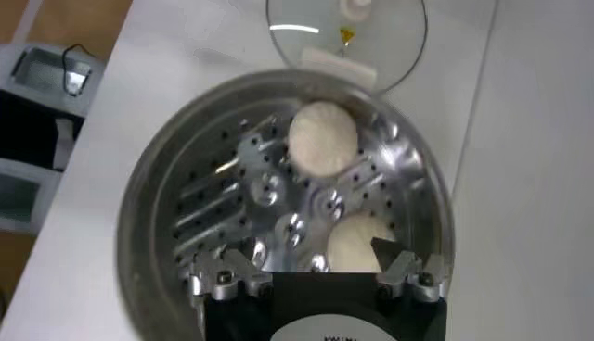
**Estimate how far from the lens the point at (511, 97) is. Report lengths in inches.**
Roughly 22.0 inches.

**Would you say the point at (97, 35) is behind the point at (306, 132), depth-wise, from the camera's view?**
yes

**Estimate how far the point at (155, 41) lies from the point at (306, 132) in the physical scene. Report lengths in inches.**
It's about 12.9 inches.

**Tell me how far into the scene the point at (212, 233) sits, measured from the camera. Report lengths in inches.**
Estimated at 12.6 inches.

**Figure out whether the point at (420, 119) or the point at (351, 67) is nearer the camera.**
That would be the point at (351, 67).

**Is the point at (155, 41) less than 13 inches from the camera?**
no

**Work out how far the point at (511, 97) is from the point at (97, 35). Report lengths in inches.**
It comes to 51.2 inches.

**How far does the point at (212, 233) sit from the point at (351, 67) (inches)?**
Approximately 8.9 inches.

